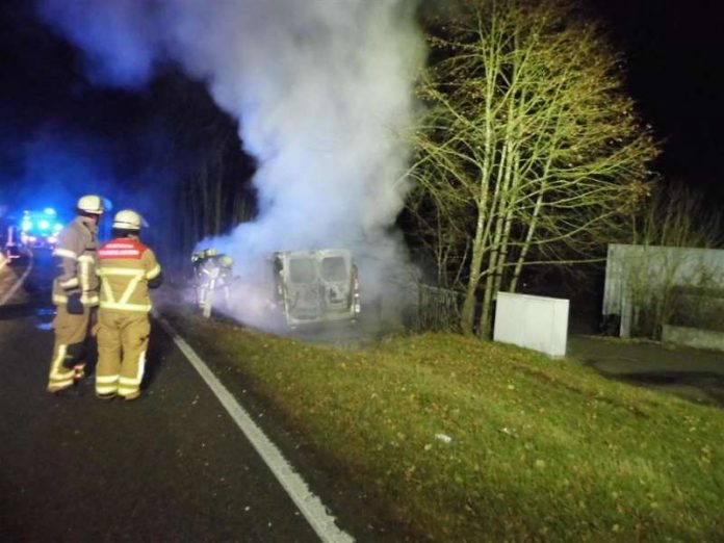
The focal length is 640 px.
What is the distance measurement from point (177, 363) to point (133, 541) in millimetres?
4456

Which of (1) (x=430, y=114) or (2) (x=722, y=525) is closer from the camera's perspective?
(2) (x=722, y=525)

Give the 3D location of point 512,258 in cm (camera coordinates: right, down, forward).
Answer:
(385, -33, 1641)

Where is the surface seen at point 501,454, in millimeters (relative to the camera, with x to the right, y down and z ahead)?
(1128, 1471, 5156)

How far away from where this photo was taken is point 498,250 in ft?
44.1

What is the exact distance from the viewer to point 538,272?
78.6ft

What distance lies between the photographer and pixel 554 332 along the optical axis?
11445 millimetres

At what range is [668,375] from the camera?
1072cm

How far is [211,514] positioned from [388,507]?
42.8 inches

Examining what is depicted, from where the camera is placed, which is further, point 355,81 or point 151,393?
point 355,81

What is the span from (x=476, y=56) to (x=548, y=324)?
16.3 feet

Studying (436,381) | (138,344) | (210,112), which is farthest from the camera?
(210,112)

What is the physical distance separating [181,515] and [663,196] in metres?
15.1

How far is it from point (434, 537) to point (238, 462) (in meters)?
1.65

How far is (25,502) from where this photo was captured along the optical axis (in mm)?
3945

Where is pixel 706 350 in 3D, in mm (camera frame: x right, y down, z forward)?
(7028, 1601, 13039)

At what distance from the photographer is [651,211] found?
14578 millimetres

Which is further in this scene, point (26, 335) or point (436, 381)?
point (26, 335)

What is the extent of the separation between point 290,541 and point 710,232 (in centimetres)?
1407

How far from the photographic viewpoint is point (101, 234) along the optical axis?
42719 millimetres

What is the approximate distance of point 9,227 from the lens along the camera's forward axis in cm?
3150

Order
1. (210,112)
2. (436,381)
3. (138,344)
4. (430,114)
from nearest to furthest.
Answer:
(138,344) → (436,381) → (430,114) → (210,112)

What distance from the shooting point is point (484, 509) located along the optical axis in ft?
13.4
